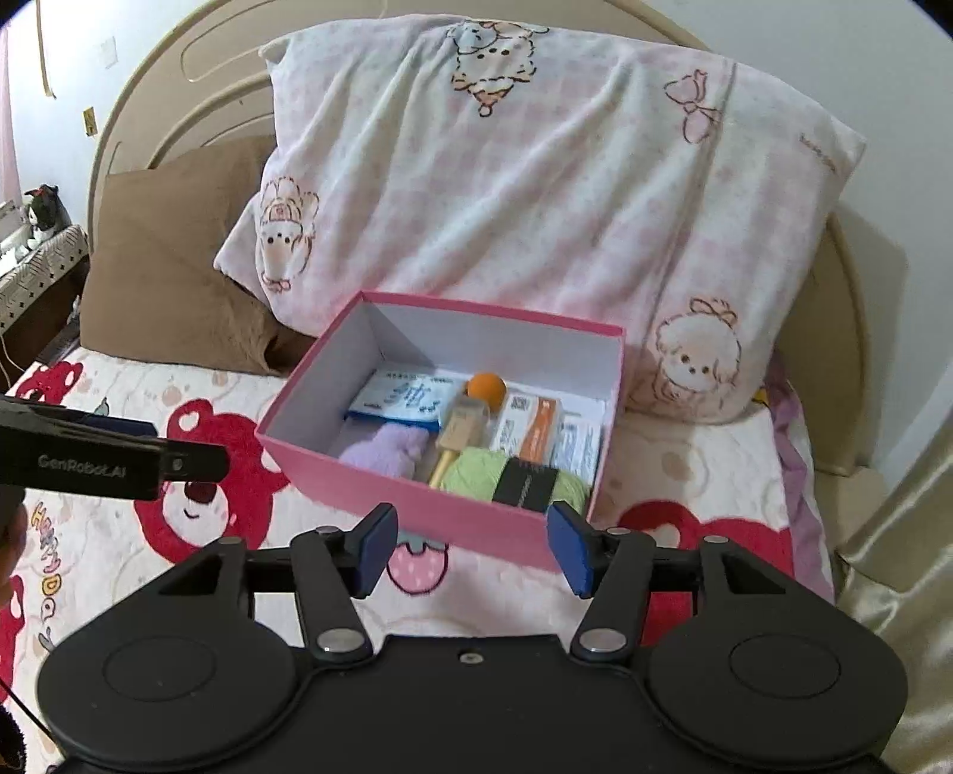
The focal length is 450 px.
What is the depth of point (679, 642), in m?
0.05
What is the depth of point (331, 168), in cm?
40.0
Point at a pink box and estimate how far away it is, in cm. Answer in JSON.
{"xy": [567, 358], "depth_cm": 43.6}
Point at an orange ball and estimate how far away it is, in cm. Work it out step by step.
Pixel: (488, 388)
Opposite edges: (471, 377), (504, 400)
Size in the image = sqrt((504 - 471)**2 + (400 - 377)**2) = 40 px
True size ~ 4.2 cm
Distance from the camera = focal length * true size / size in the image = 450 * 4.2 / 40 = 47.2 cm
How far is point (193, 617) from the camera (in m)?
0.06
